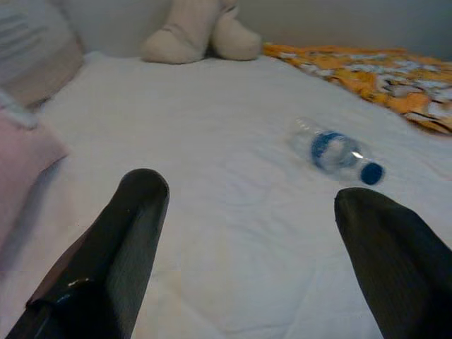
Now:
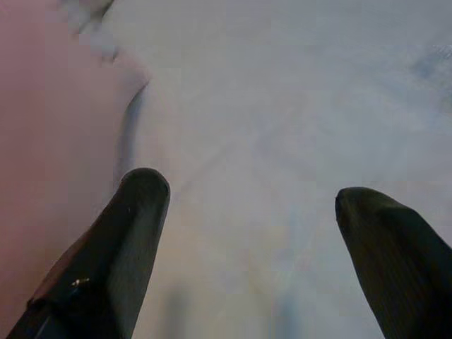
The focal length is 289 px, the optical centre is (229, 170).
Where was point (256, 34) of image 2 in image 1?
[167, 122]
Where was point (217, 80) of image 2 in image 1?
[128, 155]
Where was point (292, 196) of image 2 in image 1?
[171, 232]
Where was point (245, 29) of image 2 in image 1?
[159, 118]
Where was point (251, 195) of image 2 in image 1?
hidden
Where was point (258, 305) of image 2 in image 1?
hidden
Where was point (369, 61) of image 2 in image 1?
[250, 137]
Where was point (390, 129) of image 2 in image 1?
[256, 182]
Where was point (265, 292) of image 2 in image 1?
hidden
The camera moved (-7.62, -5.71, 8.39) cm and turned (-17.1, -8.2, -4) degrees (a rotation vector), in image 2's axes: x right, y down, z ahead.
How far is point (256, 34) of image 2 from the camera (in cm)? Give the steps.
Same point in image 1: (167, 122)
Lens distortion: small
Corrected for the turn = (167, 122) rotated by (17.1, 8.2, 4) degrees = (212, 24)
Disparity in x = 212 − 256 = -44 px
Pixels from centre = 212 − 229 = -17 px
Depth = (focal length × move right − pixels from centre × move ahead) ÷ disparity = (289 × (-7.62) − (-17) × 8.39) ÷ (-44) = (-2202.18 − (-142.63)) ÷ (-44) = -2059.55 ÷ (-44) = 46.8 cm
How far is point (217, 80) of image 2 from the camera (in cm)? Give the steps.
Same point in image 1: (128, 155)
Lens distortion: small
Corrected for the turn = (128, 155) rotated by (17.1, 8.2, 4) degrees = (172, 61)
Disparity in x = 172 − 217 = -45 px
Pixels from centre = 172 − 229 = -57 px
Depth = (focal length × move right − pixels from centre × move ahead) ÷ disparity = (289 × (-7.62) − (-57) × 8.39) ÷ (-45) = (-2202.18 − (-478.23)) ÷ (-45) = -1723.95 ÷ (-45) = 38.3 cm
